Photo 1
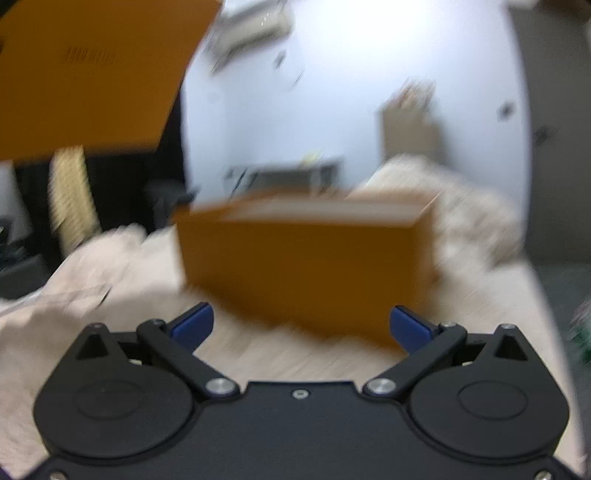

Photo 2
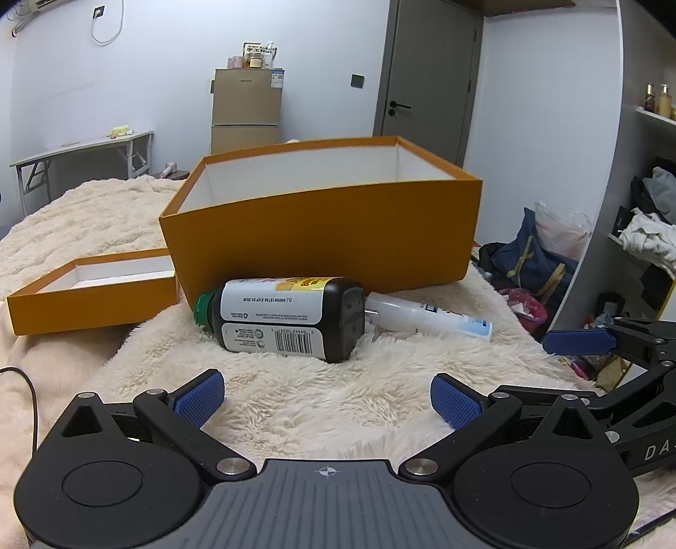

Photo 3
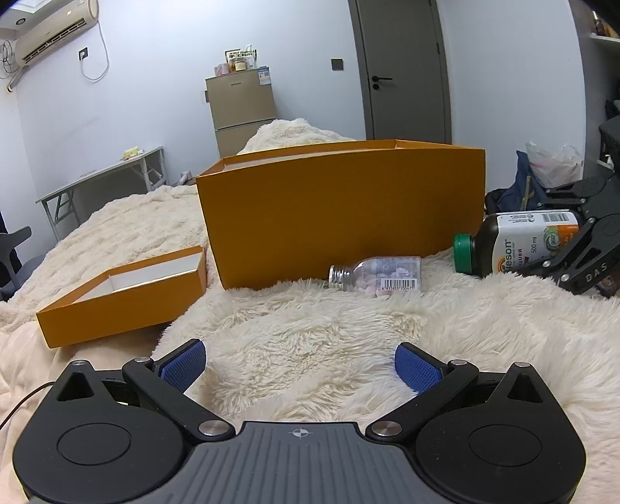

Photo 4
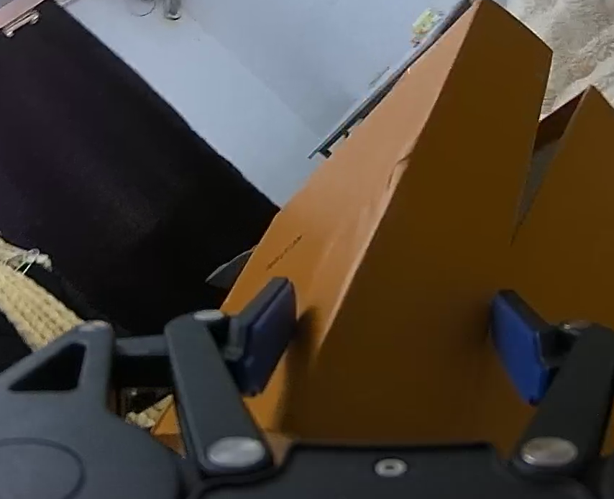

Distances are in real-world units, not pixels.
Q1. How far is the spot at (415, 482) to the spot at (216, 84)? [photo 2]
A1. roughly 1.67 meters

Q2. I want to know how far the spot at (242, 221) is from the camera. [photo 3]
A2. roughly 0.25 meters

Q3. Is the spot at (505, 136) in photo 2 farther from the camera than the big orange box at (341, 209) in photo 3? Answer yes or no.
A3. yes

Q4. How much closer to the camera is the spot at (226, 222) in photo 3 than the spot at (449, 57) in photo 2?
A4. 1.27 meters

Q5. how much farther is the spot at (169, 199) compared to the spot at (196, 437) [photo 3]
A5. roughly 1.01 meters

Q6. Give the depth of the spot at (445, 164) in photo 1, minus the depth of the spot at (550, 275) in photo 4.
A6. 1.40 meters

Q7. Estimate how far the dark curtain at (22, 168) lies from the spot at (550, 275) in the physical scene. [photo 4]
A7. roughly 2.05 meters

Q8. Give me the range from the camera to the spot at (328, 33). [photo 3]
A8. roughly 1.40 meters

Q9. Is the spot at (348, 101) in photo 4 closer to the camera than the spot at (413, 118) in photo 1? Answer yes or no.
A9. no

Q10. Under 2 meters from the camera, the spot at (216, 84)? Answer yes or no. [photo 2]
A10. yes

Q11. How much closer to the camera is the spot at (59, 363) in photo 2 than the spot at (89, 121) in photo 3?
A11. 1.16 meters

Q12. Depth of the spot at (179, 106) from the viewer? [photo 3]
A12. roughly 1.51 meters

